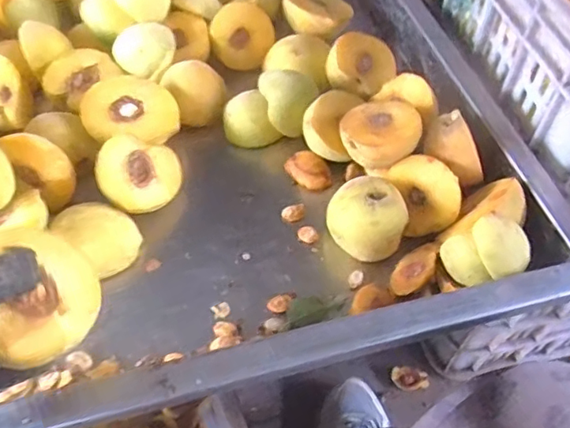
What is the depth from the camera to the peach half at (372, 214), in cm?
44.3
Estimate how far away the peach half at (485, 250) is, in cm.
40.5
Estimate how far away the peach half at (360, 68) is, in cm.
54.6
